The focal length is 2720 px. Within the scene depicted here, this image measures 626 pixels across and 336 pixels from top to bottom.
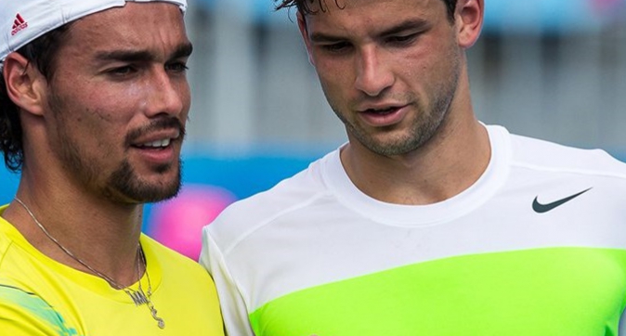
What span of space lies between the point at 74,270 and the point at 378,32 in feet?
2.81

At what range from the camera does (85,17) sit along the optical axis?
588 cm

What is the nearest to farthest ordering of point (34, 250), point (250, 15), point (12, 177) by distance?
point (34, 250), point (12, 177), point (250, 15)

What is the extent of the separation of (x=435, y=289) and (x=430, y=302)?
0.12 ft

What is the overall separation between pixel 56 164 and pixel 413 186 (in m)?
0.84

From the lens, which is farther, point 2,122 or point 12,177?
point 12,177

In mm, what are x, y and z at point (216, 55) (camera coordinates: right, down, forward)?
(-428, -503, 12128)

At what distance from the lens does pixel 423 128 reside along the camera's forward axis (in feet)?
20.2

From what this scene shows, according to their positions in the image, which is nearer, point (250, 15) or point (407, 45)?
point (407, 45)

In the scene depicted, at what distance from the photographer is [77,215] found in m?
5.99

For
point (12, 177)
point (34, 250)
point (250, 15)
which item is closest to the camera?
point (34, 250)

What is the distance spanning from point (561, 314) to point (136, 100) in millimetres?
1035

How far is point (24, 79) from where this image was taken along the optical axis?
6086mm

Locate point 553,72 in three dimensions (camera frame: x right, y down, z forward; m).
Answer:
(1.13, -0.45, 12.84)

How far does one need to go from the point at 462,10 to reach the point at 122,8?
91cm

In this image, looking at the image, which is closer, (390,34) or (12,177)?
(390,34)

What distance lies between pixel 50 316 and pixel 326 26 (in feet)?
3.39

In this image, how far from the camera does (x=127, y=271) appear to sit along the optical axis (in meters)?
6.10

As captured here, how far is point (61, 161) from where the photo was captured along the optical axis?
6.01m

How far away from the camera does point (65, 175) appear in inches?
237

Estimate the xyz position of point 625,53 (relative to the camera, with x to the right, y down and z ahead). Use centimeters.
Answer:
(145, -53, 1264)

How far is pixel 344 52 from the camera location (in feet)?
20.0

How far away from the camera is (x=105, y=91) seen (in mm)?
5881
